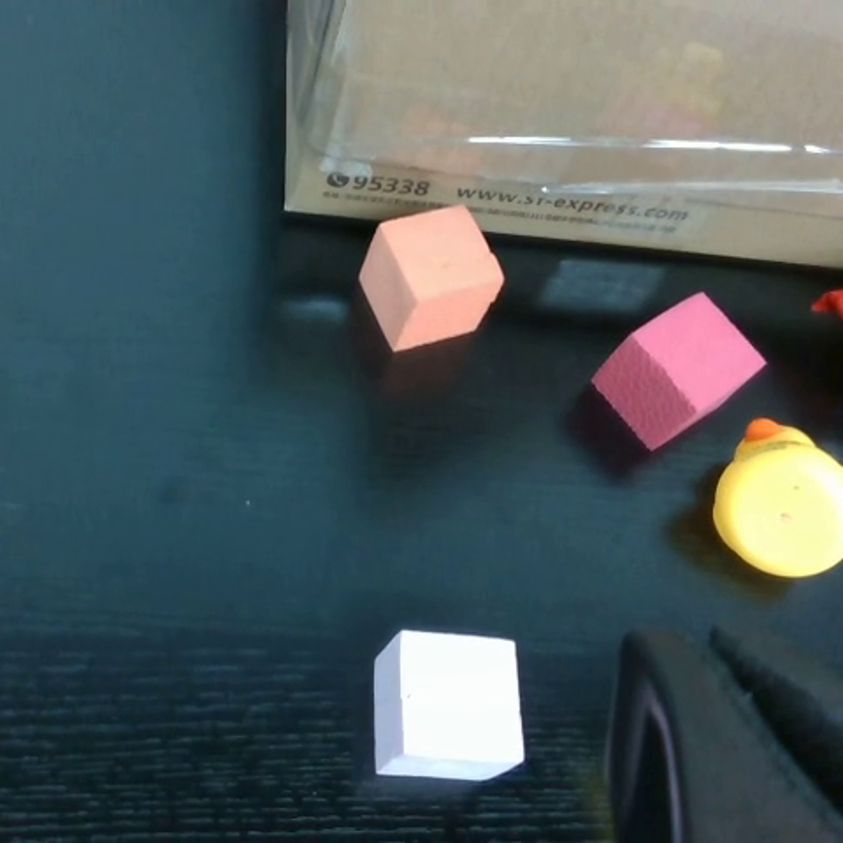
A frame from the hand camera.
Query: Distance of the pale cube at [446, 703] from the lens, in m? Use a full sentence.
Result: From the viewpoint of this photo, the pale cube at [446, 703] is 0.305 metres away.
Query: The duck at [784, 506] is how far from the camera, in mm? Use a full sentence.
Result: The z-distance from the camera to the duck at [784, 506] is 359 millimetres.
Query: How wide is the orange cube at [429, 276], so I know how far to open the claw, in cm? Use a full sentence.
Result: The width across the orange cube at [429, 276] works out to 5.2 centimetres.
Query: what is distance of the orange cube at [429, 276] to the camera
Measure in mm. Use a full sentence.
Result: The orange cube at [429, 276] has a depth from the camera of 375 millimetres.
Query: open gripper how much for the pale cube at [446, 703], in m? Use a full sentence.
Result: Width-wise, the pale cube at [446, 703] comes in at 0.045 metres.
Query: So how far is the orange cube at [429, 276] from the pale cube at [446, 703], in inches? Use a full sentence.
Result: Going straight from the orange cube at [429, 276] to the pale cube at [446, 703] covers 5.9 inches.
